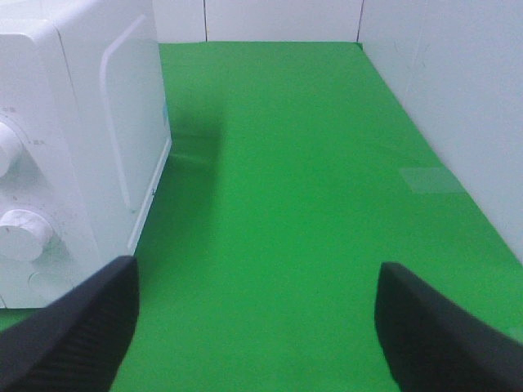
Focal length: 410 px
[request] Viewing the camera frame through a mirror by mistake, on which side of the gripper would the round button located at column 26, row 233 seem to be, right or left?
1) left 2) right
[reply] 2
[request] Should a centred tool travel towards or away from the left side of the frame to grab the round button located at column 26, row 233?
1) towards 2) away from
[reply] 1
